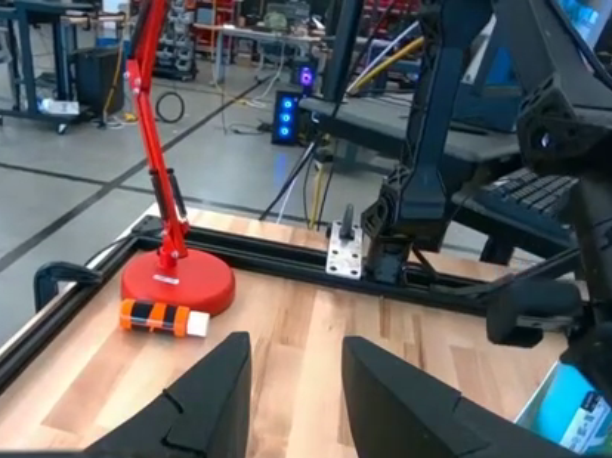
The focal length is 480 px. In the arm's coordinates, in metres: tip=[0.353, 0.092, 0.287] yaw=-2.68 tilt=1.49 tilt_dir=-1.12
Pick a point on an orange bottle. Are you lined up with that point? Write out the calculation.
Orange bottle: at (166, 319)
Spot straight below the gripper: below the image
Offset right in the image ≈ -0.089 m
Offset up in the image ≈ 0.374 m
Image right, in the arm's axes = (cos(yaw), sin(yaw)) = (cos(-2.68), sin(-2.68)) = (-0.895, -0.445)
Image up, in the arm's axes = (-sin(yaw), cos(yaw)) = (0.445, -0.895)
Move = offset right × image right + offset up × image up = -0.089 × (-0.895, -0.445) + 0.374 × (0.445, -0.895) = (0.246, -0.295) m
New position = tip + move = (0.353, 0.092) + (0.246, -0.295) = (0.599, -0.203) m
Distance to move = √(0.246² + (-0.295)²) = 0.384 m
Lined up (within 0.02 m)? 0.384 ≥ 0.02, so no
